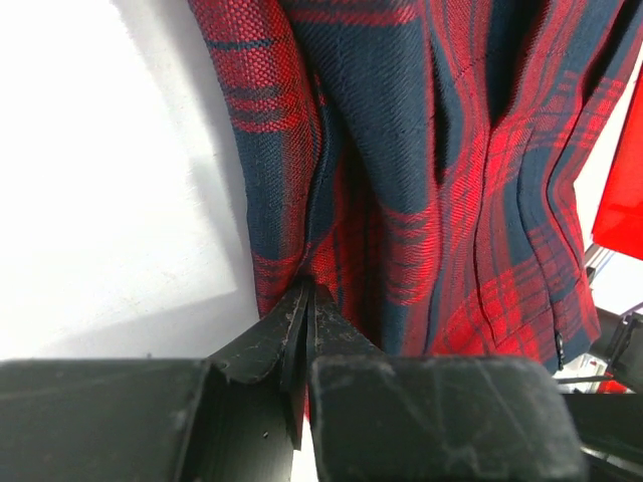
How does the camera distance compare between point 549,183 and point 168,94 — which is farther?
point 549,183

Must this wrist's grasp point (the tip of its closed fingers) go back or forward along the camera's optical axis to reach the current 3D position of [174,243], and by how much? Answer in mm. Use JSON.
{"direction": "back", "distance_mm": 40}

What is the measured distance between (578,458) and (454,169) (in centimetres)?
10.0

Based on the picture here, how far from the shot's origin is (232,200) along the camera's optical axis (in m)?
0.118

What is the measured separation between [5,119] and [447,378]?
0.300 ft

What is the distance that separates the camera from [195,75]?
98 millimetres

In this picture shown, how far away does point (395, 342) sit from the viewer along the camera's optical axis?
145mm

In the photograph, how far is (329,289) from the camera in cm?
14.0

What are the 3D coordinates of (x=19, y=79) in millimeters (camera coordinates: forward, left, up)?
(75, 59, 32)

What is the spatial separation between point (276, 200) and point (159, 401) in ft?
0.260

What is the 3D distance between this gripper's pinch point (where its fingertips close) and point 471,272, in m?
0.083

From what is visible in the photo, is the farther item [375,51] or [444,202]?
[444,202]

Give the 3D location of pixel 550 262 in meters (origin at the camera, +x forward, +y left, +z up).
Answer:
(0.225, -0.130, -0.009)

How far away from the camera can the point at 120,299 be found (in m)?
0.104

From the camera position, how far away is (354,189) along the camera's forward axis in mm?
122

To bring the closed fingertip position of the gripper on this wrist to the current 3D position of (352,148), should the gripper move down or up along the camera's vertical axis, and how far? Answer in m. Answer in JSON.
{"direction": "up", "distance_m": 0.044}

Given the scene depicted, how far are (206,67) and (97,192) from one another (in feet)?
0.133

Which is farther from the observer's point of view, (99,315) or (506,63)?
(506,63)

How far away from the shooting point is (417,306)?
13.3 centimetres

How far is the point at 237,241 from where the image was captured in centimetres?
12.4

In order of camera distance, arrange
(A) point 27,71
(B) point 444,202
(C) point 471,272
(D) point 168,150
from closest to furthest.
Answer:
(A) point 27,71, (D) point 168,150, (B) point 444,202, (C) point 471,272

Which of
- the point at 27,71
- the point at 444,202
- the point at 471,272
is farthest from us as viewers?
the point at 471,272

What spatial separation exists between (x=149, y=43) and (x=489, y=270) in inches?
6.72

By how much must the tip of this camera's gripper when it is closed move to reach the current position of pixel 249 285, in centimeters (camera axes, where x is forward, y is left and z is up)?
(-1.5, 2.0, 0.3)

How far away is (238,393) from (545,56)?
0.158m

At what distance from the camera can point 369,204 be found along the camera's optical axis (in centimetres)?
12.7

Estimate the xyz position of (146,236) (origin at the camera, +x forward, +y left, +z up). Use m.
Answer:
(0.103, 0.047, 0.003)
